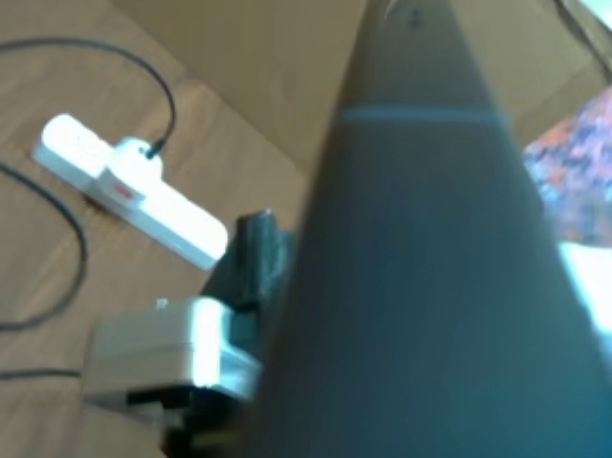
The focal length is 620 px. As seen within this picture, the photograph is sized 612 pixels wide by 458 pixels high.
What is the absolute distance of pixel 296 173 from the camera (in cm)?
97.1

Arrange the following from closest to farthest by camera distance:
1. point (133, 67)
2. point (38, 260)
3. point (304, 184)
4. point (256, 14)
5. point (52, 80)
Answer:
1. point (38, 260)
2. point (52, 80)
3. point (133, 67)
4. point (256, 14)
5. point (304, 184)

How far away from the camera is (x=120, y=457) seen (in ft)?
1.52

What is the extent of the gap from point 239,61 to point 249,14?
0.07 m

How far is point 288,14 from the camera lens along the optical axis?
33.68 inches

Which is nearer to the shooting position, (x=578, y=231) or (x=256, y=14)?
(x=256, y=14)

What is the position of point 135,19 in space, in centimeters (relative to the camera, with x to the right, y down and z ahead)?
(-23.6, -29.2, 88.7)

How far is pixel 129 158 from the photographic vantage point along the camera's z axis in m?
0.60

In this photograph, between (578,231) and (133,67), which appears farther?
(578,231)

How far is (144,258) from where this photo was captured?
0.61m

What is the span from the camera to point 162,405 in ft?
0.55

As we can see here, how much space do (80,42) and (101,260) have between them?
0.32 meters

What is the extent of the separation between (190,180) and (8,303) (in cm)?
29.9

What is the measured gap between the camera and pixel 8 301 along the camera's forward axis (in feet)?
1.57

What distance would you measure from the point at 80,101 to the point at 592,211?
0.79 metres

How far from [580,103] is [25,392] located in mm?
802

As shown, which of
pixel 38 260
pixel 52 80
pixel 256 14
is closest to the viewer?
pixel 38 260

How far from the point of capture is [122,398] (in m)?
0.17

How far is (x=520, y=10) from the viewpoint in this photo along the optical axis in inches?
32.16

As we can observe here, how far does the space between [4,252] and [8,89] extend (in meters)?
0.20

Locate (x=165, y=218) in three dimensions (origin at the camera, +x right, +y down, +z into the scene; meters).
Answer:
(-0.138, -0.010, 0.627)

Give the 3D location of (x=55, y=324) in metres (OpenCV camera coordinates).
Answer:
(-0.193, 0.075, 0.493)

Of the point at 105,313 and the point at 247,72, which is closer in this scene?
the point at 105,313
